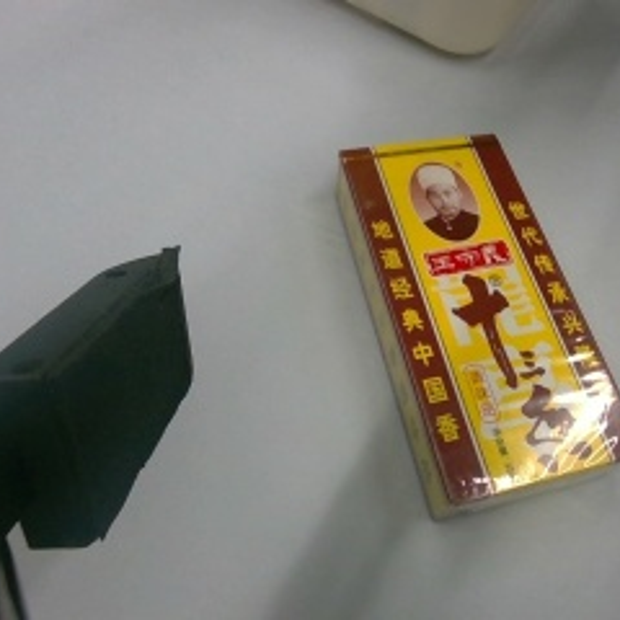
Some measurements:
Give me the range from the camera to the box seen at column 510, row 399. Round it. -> Approximately 15 cm.
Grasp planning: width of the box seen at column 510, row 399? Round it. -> Approximately 6 cm.
